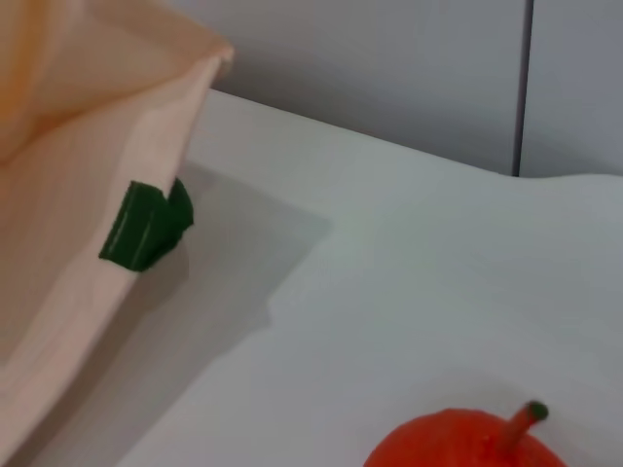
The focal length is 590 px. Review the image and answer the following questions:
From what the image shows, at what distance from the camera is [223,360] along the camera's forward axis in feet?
0.957

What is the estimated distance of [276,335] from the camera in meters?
0.295

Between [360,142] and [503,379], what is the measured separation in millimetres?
182

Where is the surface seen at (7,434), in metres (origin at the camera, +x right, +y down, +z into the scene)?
(-0.137, 0.088, 0.262)

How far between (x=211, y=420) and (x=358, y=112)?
0.258 metres

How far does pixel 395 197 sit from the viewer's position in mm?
345

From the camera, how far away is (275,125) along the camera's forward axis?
0.418m

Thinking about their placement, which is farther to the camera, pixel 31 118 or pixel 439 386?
pixel 31 118

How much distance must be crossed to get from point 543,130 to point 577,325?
0.442ft

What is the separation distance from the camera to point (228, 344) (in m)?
0.298

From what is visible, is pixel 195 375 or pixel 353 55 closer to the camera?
pixel 195 375

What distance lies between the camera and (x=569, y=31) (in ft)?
1.005

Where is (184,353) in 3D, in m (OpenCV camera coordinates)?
(-0.068, 0.060, 0.301)

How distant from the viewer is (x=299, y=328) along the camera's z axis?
11.61 inches

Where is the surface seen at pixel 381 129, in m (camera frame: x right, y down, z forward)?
(0.047, -0.078, 0.439)

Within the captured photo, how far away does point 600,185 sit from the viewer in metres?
0.329

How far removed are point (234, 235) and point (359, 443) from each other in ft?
0.498

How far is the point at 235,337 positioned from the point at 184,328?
1.23 inches

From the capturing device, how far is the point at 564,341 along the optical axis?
27.2 cm

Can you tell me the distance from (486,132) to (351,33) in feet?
0.360

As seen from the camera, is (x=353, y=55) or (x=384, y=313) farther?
(x=353, y=55)
